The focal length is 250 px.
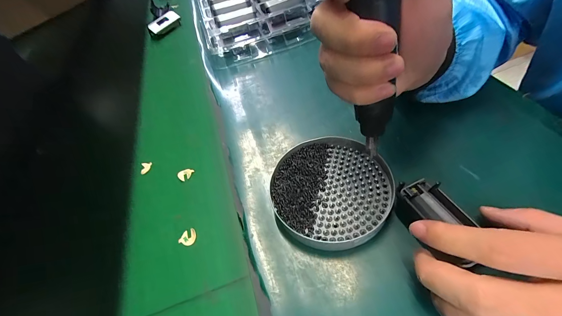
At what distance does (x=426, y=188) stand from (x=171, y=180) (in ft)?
0.951

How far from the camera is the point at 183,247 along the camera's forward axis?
0.865 feet

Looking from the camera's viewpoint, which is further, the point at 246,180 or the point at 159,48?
the point at 159,48

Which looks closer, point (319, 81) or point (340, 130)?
point (340, 130)

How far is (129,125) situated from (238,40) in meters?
0.539

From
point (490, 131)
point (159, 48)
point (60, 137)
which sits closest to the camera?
point (490, 131)

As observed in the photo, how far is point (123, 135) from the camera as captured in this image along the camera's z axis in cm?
76.5

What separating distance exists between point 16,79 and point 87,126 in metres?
0.171

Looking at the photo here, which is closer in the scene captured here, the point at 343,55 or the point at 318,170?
the point at 343,55

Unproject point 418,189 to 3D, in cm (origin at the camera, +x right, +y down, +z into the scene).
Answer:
(12.7, 2.9, 23.6)

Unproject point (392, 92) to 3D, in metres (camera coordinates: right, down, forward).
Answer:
(0.079, -0.047, 0.181)

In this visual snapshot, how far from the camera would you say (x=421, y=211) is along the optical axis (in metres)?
0.223

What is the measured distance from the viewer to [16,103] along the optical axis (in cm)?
60.5

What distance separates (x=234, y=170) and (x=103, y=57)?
0.919 metres

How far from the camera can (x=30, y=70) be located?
0.608m

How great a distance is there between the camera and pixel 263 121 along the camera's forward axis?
0.344m

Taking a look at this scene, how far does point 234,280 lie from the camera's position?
0.232 metres

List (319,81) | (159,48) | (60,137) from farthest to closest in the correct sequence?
(60,137)
(159,48)
(319,81)

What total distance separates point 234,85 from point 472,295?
36.7 centimetres

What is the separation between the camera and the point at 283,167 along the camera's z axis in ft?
0.882

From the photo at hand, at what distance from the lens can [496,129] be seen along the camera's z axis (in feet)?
0.910

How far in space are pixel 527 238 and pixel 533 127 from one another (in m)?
0.195

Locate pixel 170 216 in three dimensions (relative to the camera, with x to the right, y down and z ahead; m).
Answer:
(-0.127, 0.067, 0.293)
